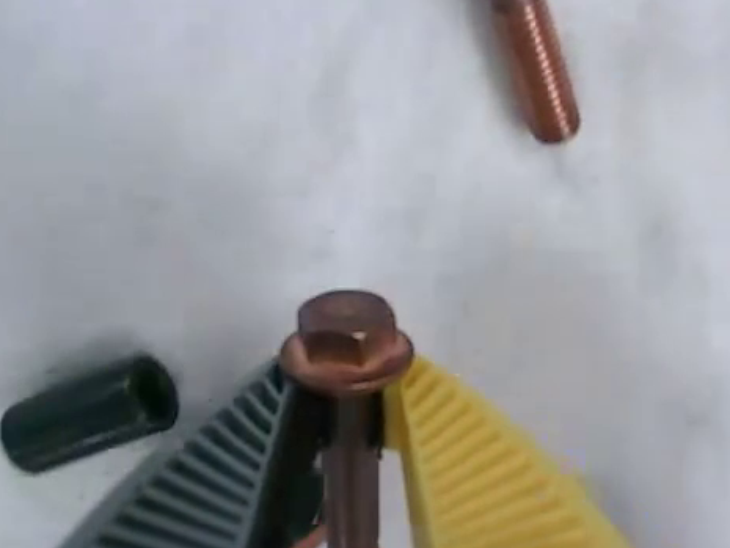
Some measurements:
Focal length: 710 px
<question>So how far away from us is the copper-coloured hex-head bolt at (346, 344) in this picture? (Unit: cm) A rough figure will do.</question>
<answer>It's 11 cm away.</answer>
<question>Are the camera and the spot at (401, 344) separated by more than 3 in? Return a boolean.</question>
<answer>True</answer>
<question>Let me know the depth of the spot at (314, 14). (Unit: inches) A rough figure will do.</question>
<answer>The spot at (314, 14) sits about 5 in away.</answer>
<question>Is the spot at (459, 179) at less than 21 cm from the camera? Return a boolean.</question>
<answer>True</answer>
